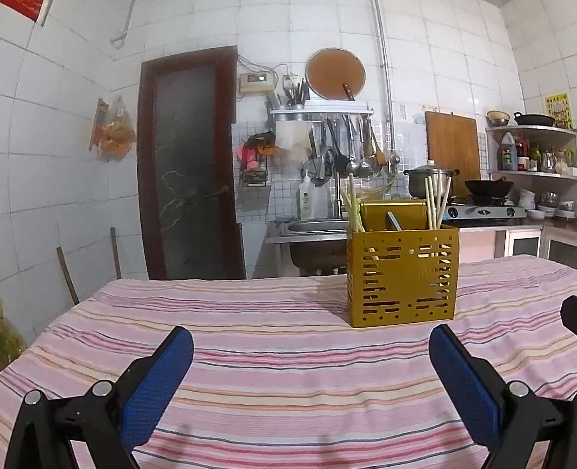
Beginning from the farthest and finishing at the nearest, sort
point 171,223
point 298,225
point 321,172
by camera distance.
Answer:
point 171,223
point 321,172
point 298,225

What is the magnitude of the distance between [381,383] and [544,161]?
206.2 centimetres

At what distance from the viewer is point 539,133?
133.5cm

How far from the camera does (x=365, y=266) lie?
0.355m

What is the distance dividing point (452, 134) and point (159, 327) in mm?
1964

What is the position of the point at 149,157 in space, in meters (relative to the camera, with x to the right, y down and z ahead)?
(-0.877, -0.484, 1.612)

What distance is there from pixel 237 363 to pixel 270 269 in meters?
1.430

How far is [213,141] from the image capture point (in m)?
1.616

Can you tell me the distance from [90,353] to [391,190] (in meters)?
1.690

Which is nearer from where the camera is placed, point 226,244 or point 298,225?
point 298,225

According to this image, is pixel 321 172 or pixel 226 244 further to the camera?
pixel 226 244

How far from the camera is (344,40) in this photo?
5.033ft

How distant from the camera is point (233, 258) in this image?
67.57 inches

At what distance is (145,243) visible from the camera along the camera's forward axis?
168.8 centimetres

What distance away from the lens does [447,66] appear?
157.5cm

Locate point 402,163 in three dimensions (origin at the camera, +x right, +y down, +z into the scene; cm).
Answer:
(69.8, -44.8, 165.2)

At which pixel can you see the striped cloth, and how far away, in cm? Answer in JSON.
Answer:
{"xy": [291, 371], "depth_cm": 27.4}

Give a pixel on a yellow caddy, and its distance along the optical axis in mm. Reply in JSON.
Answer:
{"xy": [403, 278], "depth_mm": 350}

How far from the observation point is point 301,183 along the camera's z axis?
1.617m
